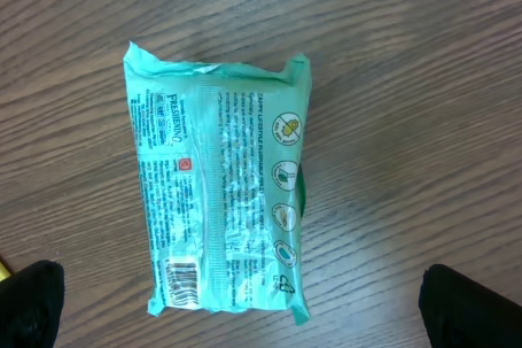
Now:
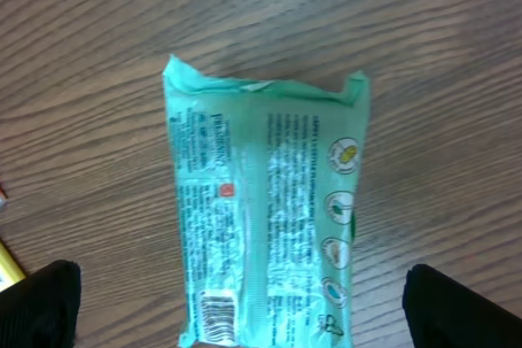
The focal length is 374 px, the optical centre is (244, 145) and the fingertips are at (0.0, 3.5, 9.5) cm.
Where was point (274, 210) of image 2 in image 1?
[228, 181]
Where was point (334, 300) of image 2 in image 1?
[285, 260]
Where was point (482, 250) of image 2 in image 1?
[431, 220]
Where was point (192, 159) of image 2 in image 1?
[151, 136]
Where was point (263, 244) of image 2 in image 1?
[220, 212]
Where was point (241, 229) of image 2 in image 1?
[199, 199]
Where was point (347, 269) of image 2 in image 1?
[294, 231]
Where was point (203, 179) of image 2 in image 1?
[163, 155]
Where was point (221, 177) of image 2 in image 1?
[179, 152]
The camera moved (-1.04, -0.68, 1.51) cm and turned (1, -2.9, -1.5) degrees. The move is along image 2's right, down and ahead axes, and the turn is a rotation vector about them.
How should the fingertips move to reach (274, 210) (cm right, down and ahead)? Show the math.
In image 1: (228, 181)
Lens distortion: small
With the camera's turn undone = (228, 181) rotated by (-1, 2.9, 1.5) degrees = (246, 187)
Disparity in x = 246 - 274 = -28 px
Pixels from centre = 246 - 244 = 2 px
Depth = (focal length * move right - pixels from centre * move ahead) / disparity = (374 * (-1.04) - 2 * 1.51) / (-28) = (-388.96 - 3.02) / (-28) = -391.98 / (-28) = 14.0 cm
Right of the camera = (x - centre x) * depth / focal length = (274 - 244) * 14.0 / 374 = 1.1 cm
Down from the camera = (y - centre y) * depth / focal length = (210 - 145) * 14.0 / 374 = 2.4 cm
Offset = (right, down, depth) - fingertips = (1.1, 2.4, 14.0) - (0.0, 3.5, 9.5) = (1.1, -1.1, 4.5) cm
Between the fingers? no
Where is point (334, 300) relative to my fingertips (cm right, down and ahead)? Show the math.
In image 1: (285, 260)
Lens distortion: small
With the camera's turn undone = (285, 260) rotated by (-1, 2.9, 1.5) degrees = (301, 269)
Disparity in x = 301 - 334 = -33 px
Pixels from centre = 301 - 244 = 57 px
Depth = (focal length * move right - pixels from centre * move ahead) / disparity = (374 * (-1.04) - 57 * 1.51) / (-33) = (-388.96 - 86.07) / (-33) = -475.03 / (-33) = 14.4 cm
Right of the camera = (x - centre x) * depth / focal length = (334 - 244) * 14.4 / 374 = 3.5 cm
Down from the camera = (y - centre y) * depth / focal length = (300 - 145) * 14.4 / 374 = 6.0 cm
Offset = (right, down, depth) - fingertips = (3.5, 6.0, 14.4) - (0.0, 3.5, 9.5) = (3.5, 2.5, 4.9) cm
Between the fingers? no
